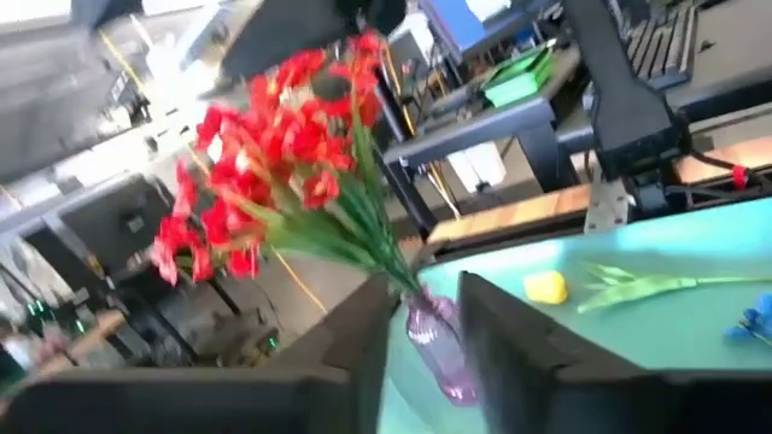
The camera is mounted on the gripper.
<question>What's the distance between the gripper's fingertips and the purple vase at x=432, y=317? Give it in mm.</question>
<answer>278 millimeters</answer>
